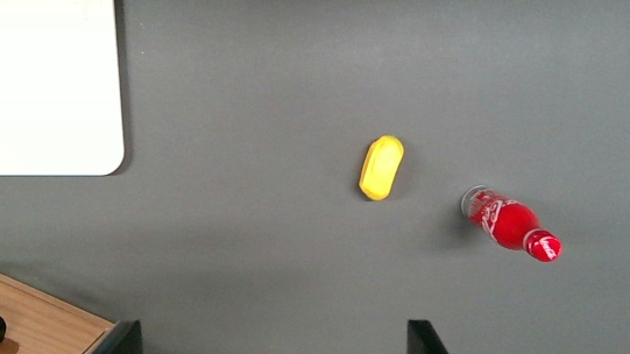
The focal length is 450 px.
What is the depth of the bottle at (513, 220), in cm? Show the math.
True size ~ 4.9 cm
Edge pixels: (501, 245), (522, 204)
Size in pixels = sqrt((522 - 501)**2 + (245 - 204)**2) = 46 px
Depth = focal length * true size / size in pixels = 450 * 4.9 / 46 = 47.9 cm
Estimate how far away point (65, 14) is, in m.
0.575
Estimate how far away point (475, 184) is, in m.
0.598
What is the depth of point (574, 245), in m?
0.607
